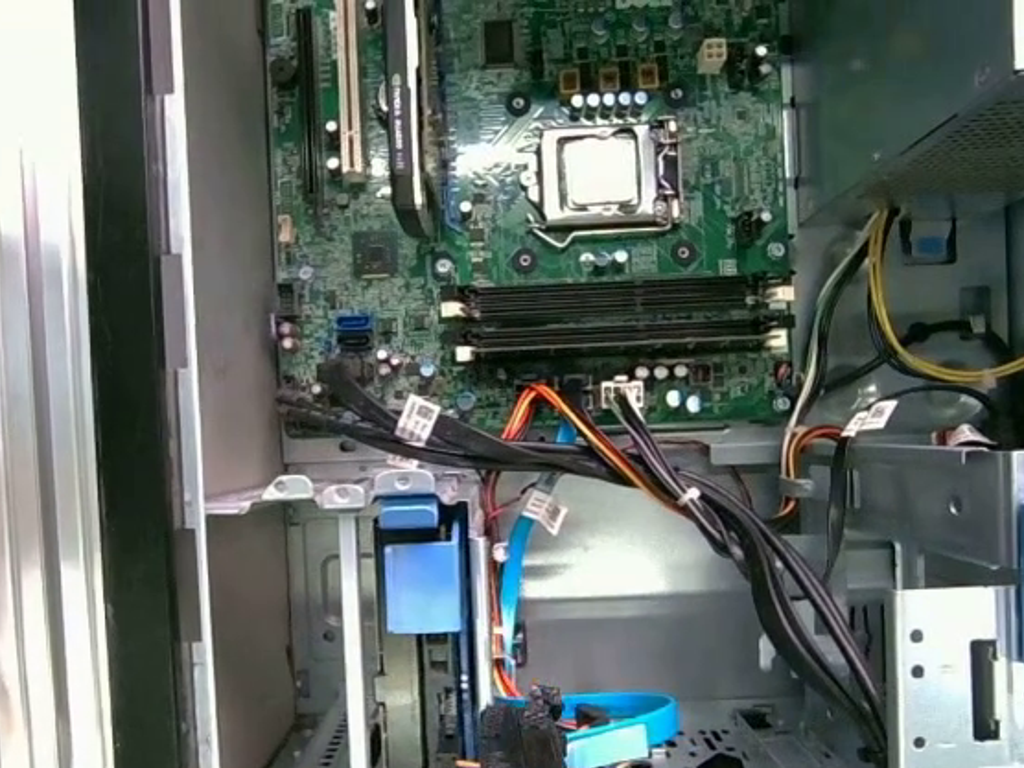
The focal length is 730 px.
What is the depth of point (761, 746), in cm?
31.6
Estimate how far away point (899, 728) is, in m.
0.201
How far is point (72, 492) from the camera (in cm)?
37.6
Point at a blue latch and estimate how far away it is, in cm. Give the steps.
Pixel: (422, 547)
Opposite edges: (420, 496), (420, 632)
Span in the image = 632 - 496 = 136 px
Real span ≈ 4.0 cm
Depth = focal length * real span / span in the image = 730 * 4.0 / 136 = 21.5 cm
